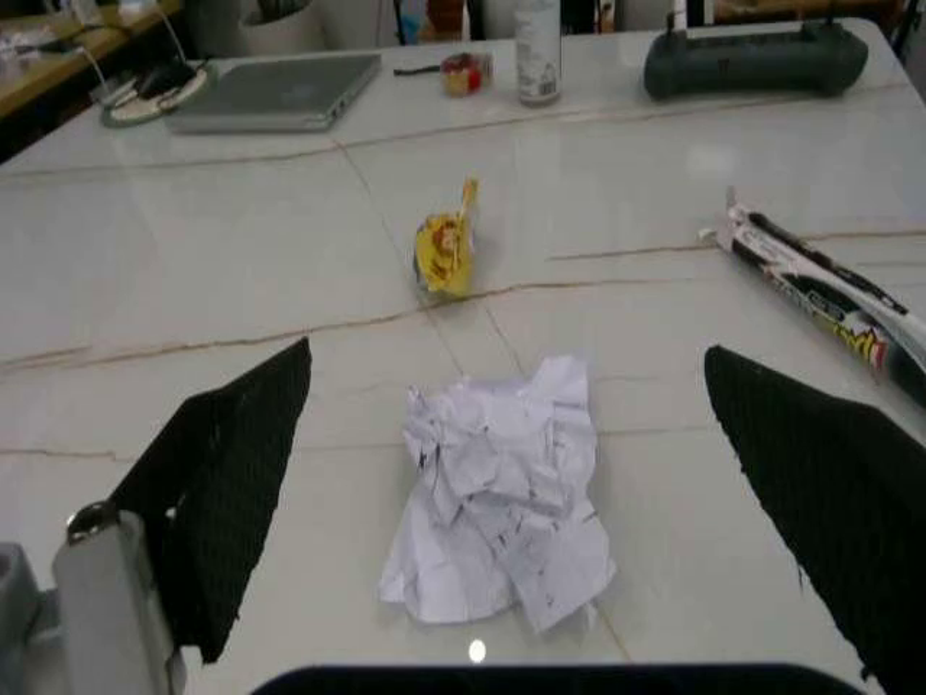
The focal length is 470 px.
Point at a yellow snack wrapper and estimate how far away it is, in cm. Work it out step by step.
Location: (446, 248)
Endpoints: (416, 237), (471, 240)
Apparent size = sqrt((471 - 416)**2 + (240 - 237)**2) = 55 px
Physical size ~ 4.7 cm
Depth = focal length * physical size / apparent size = 470 * 4.7 / 55 = 40.2 cm
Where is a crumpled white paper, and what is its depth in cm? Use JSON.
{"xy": [499, 491], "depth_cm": 23.4}
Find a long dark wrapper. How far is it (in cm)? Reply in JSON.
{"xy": [818, 283], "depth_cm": 31.1}
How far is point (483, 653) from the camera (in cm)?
23.8
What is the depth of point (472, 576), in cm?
24.8
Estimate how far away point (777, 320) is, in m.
0.33
